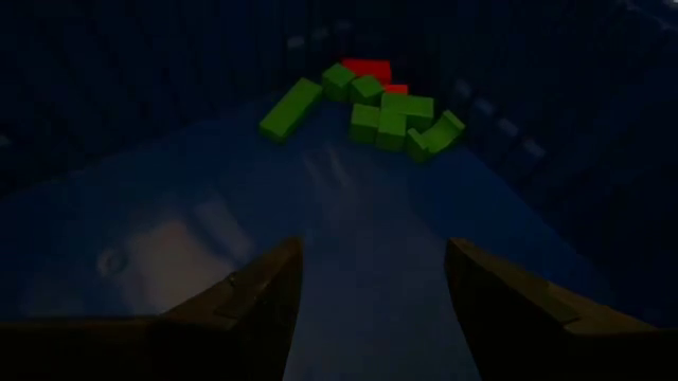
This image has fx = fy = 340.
The width of the greenish rectangular block at (363, 130) is 1.2 inches.
The real-world distance between the greenish rectangular block at (363, 130) and the green block at (279, 125) is approximately 3.7 inches.
A straight line from the long green brick at (410, 105) to the red block at (375, 68) would be 3.1 inches long.
